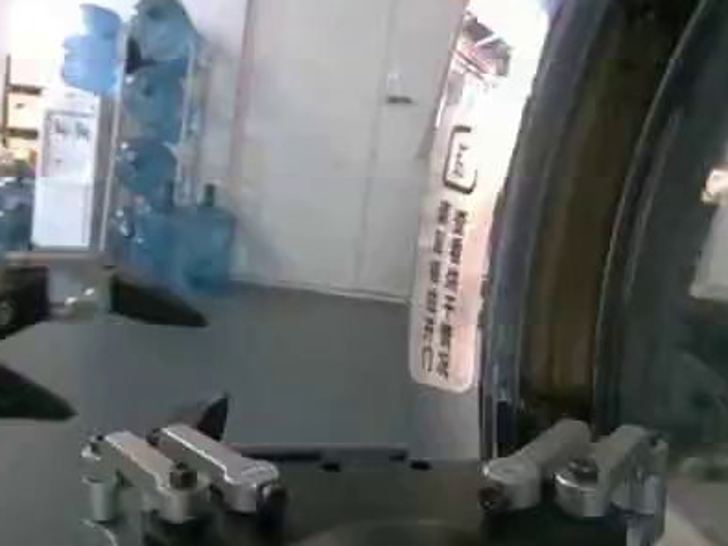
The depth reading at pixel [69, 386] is 119.5 centimetres.
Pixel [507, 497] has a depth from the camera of 13.4 centimetres.
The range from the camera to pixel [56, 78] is 178.0 centimetres.
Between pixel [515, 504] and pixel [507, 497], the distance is 0.2 centimetres.
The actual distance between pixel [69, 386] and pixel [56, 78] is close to 105.5 centimetres.
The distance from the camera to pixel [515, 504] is 13.4 centimetres.
